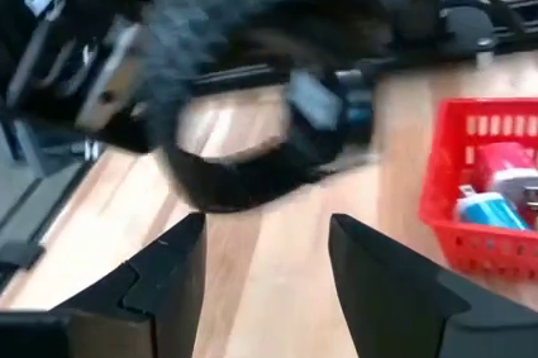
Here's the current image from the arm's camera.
How far to the side of the end effector does the red basket located at (533,201) lie?
(A) 17 cm left
(B) 17 cm right
(B)
If the hand keeps moving straight where it points, how far until the fingertips are level with the red basket located at (533,201)?
(A) 7 cm
(B) 12 cm
(B)
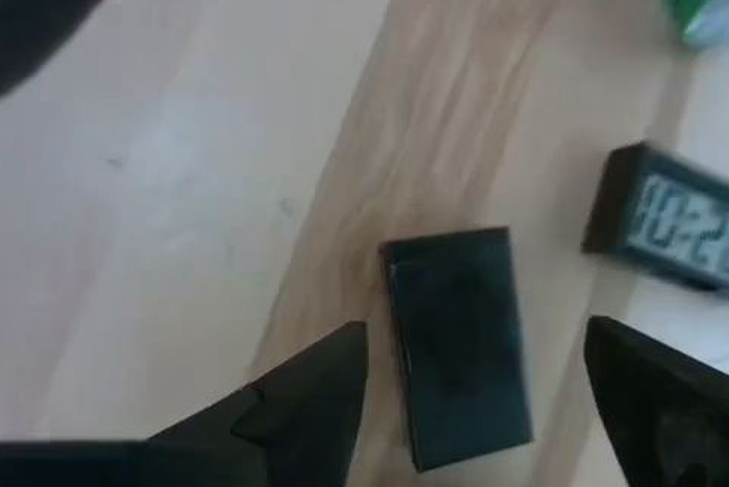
How far to the side of the end effector does the small clock lie?
(A) 7 cm left
(B) 7 cm right
(B)
If the hand keeps moving straight where it points, how far until the fingertips are level with the small clock?
(A) 8 cm
(B) 5 cm
(B)
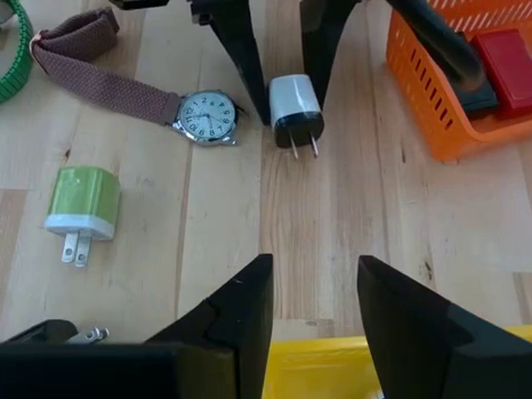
How far to the side of the end effector does the red block lie?
(A) 14 cm left
(B) 14 cm right
(B)
If the hand keeps moving straight where it points, how far until the fingertips are level with the red block?
(A) 4 cm
(B) 35 cm
(C) 17 cm
(D) 8 cm
(C)
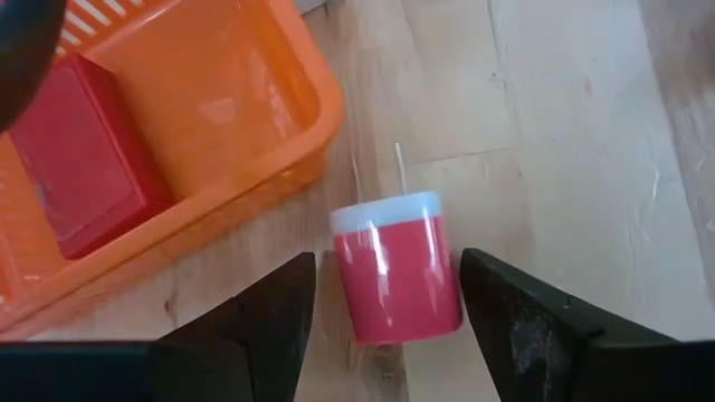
How far to the side of the end effector does the orange basket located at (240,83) lie?
(A) 5 cm right
(B) 5 cm left
(B)
If the hand keeps moving straight where it points, how far until the fingertips are level with the orange basket?
(A) 1 cm
(B) 2 cm
(C) 4 cm
(D) 8 cm
(C)
